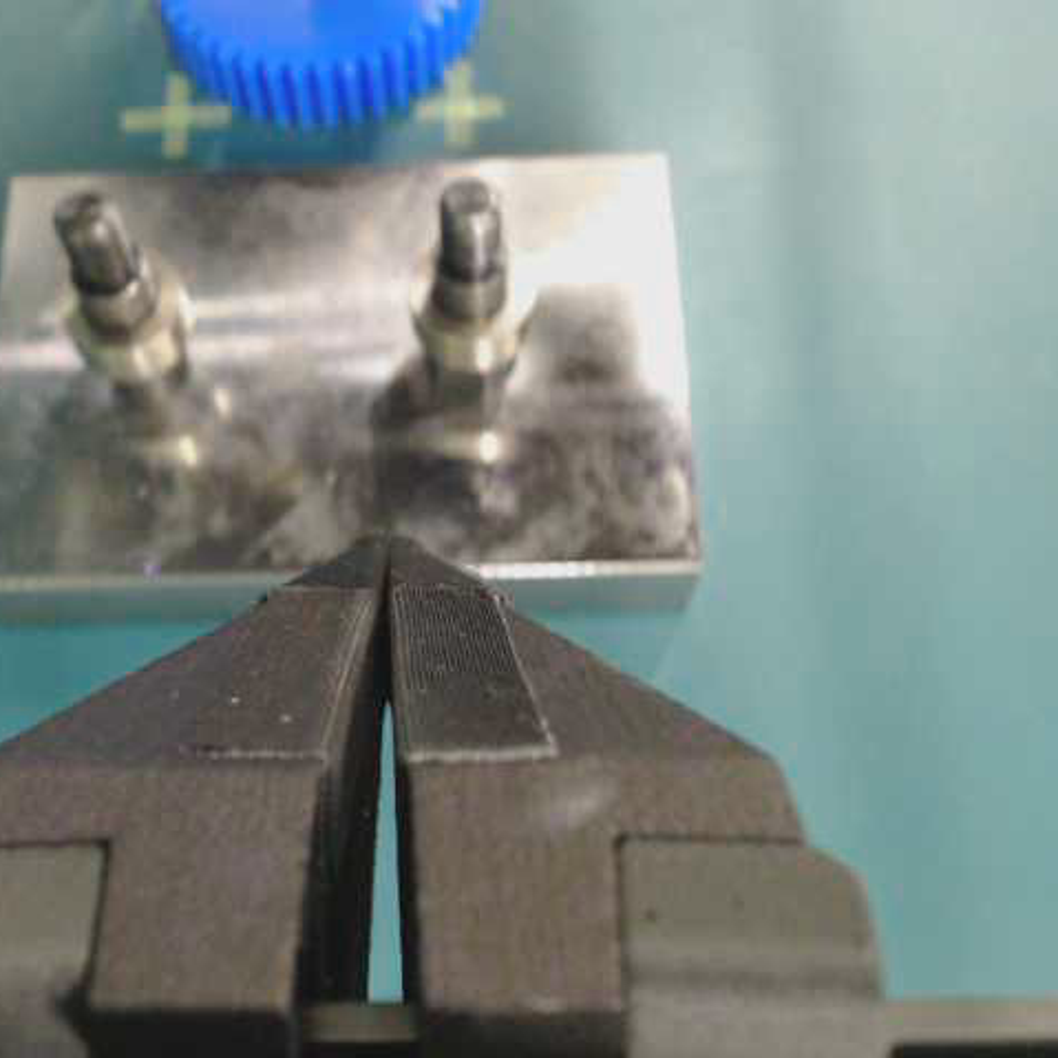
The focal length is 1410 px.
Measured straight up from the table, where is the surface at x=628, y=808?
Approximately 0.210 meters.
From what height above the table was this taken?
Approximately 0.282 meters.
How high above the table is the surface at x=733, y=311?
Approximately 0.000 meters.
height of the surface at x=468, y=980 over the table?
Approximately 0.215 meters.
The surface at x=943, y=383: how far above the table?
Approximately 0.000 meters.
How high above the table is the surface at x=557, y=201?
Approximately 0.022 meters.
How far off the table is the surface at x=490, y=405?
Approximately 0.024 meters.
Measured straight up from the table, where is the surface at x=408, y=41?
Approximately 0.018 meters.
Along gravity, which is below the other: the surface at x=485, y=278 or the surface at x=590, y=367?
The surface at x=590, y=367.
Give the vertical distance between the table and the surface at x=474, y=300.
Approximately 0.056 meters.
